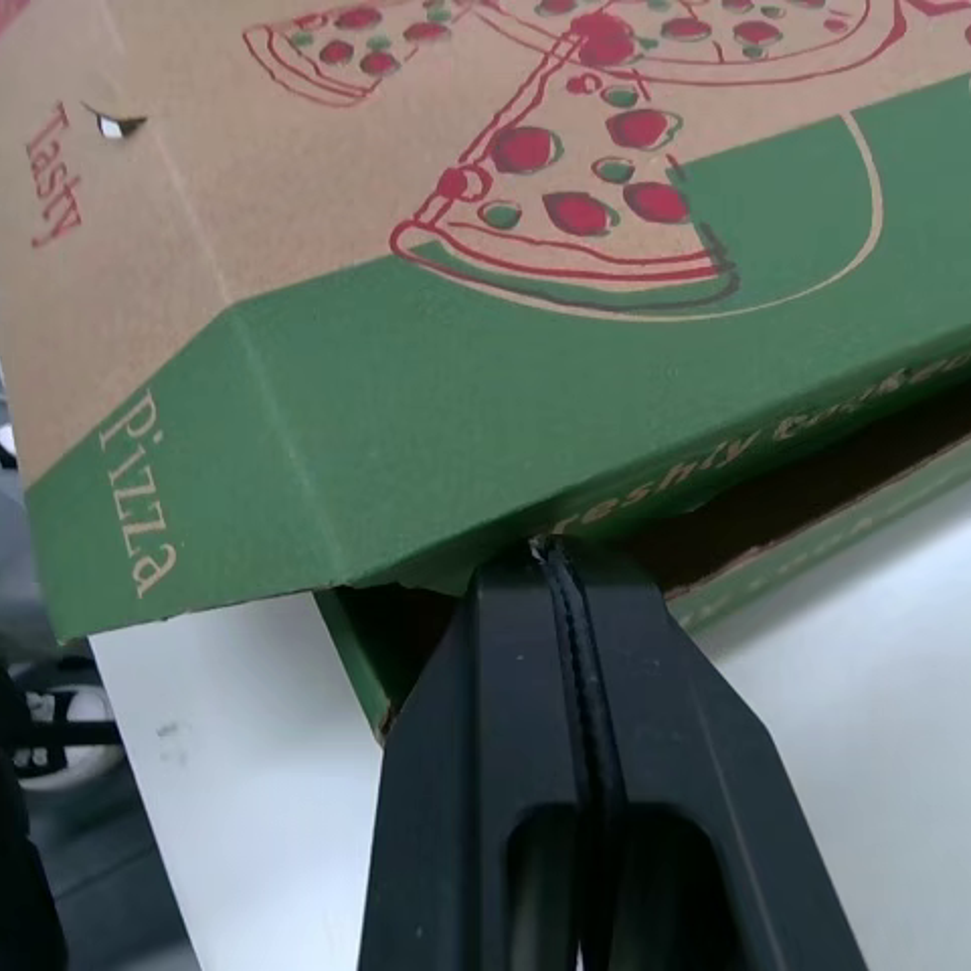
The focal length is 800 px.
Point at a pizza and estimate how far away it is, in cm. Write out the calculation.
Pixel: (332, 55)
Edges: (270, 73), (452, 34)
Size in the image = sqrt((452 - 270)^2 + (73 - 34)^2) = 186 px
Physical size ≈ 3.6 cm
Depth = focal length * physical size / size in the image = 800 * 3.6 / 186 = 15.5 cm
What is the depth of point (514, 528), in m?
0.093
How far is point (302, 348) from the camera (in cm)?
10.5
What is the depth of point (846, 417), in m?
0.119
